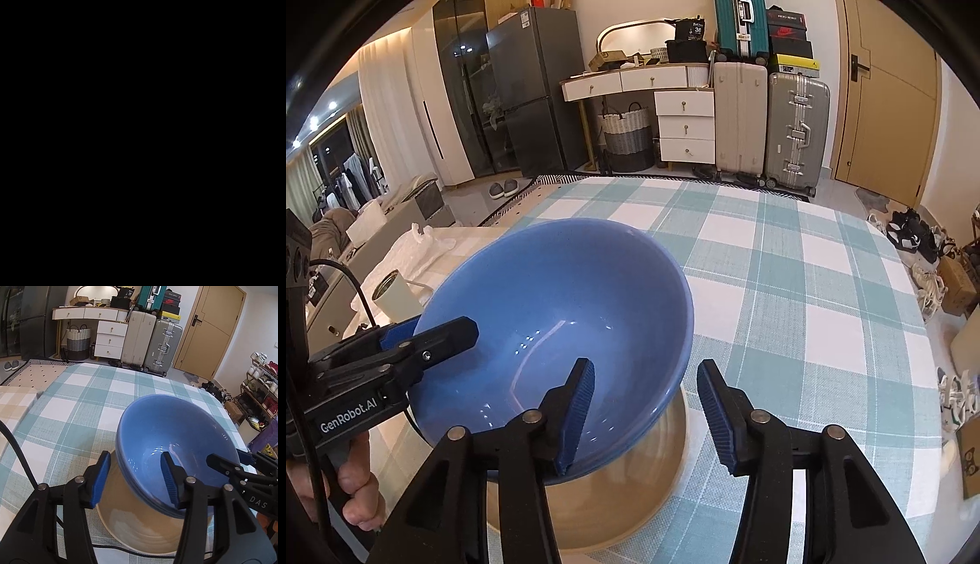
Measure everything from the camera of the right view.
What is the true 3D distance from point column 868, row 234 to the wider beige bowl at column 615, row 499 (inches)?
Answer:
22.7
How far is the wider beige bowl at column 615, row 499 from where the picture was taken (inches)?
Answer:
6.3
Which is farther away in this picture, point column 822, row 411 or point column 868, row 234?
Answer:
point column 868, row 234
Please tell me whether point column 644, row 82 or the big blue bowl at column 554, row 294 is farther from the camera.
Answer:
point column 644, row 82
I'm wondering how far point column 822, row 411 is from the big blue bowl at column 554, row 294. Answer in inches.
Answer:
10.4
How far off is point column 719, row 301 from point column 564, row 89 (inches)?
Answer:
84.4
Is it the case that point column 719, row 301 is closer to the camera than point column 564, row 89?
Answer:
Yes.
